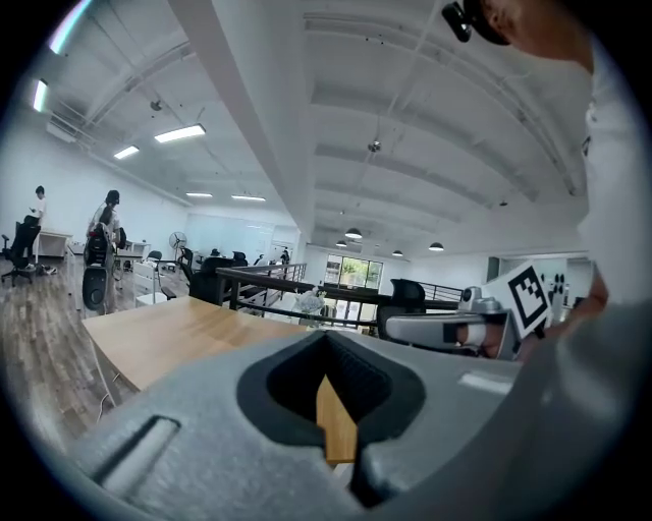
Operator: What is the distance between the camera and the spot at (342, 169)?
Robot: About 373.4 cm.
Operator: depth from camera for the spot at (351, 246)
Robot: Estimated at 649.4 cm.
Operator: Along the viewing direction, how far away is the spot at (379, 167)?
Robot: Its depth is about 325.7 cm.
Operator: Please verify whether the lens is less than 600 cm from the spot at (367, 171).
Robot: yes
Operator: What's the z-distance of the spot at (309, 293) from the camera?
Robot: 64.5 cm or so.
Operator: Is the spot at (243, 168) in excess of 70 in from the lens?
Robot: yes
